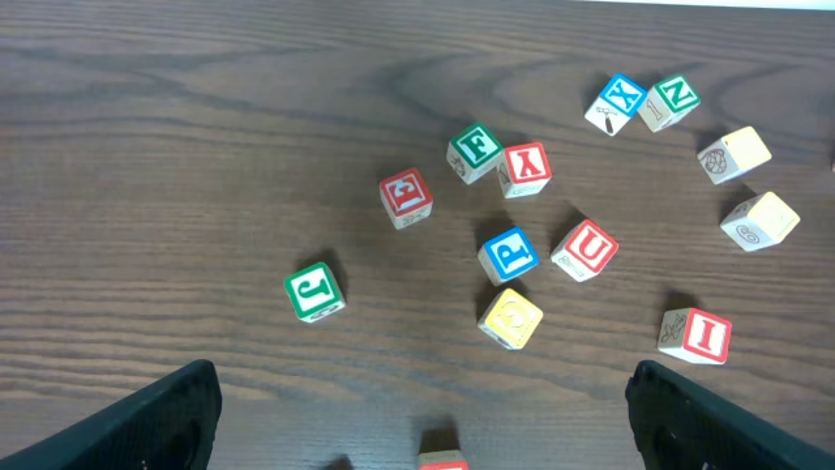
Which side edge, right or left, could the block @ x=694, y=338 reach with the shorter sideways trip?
right

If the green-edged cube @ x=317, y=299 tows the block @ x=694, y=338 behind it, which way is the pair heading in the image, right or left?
left

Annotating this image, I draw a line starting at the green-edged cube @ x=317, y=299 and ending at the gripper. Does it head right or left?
right

